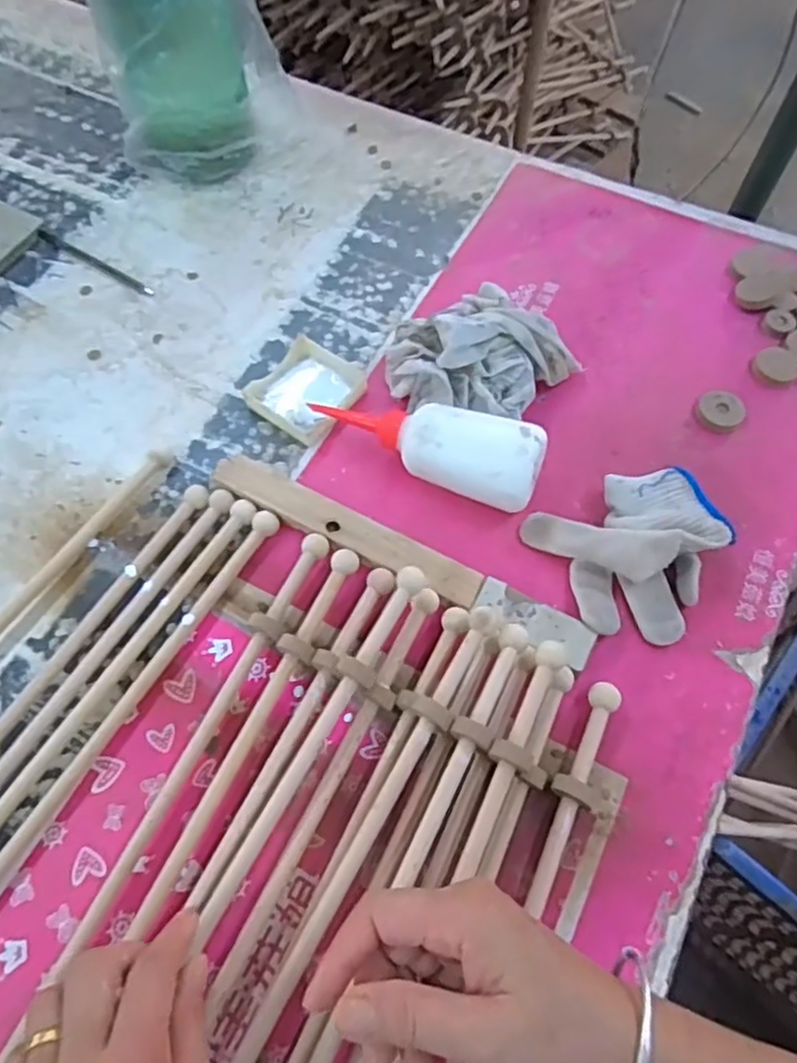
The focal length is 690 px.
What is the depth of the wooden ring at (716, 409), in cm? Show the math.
Edges: (693, 412), (746, 412)
Real span: about 4.2 cm
Apparent span = 746 - 693 = 53 px
Distance = focal length * real span / apparent span = 690 * 4.2 / 53 = 54.7 cm
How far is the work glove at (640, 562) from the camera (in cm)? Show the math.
Edges: (553, 515), (652, 646)
Real span: about 11.3 cm
Apparent span = sqrt((652 - 553)^2 + (646 - 515)^2) = 164 px
Distance = focal length * real span / apparent span = 690 * 11.3 / 164 = 47.5 cm
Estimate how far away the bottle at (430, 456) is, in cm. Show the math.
Edges: (310, 404), (537, 479)
Real span: about 17.8 cm
Apparent span = sqrt((537 - 310)^2 + (479 - 404)^2) = 239 px
Distance = focal length * real span / apparent span = 690 * 17.8 / 239 = 51.4 cm
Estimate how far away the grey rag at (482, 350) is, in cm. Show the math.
Edges: (385, 365), (580, 367)
Real span: about 15.4 cm
Apparent span = sqrt((580 - 385)^2 + (367 - 365)^2) = 195 px
Distance = focal length * real span / apparent span = 690 * 15.4 / 195 = 54.5 cm
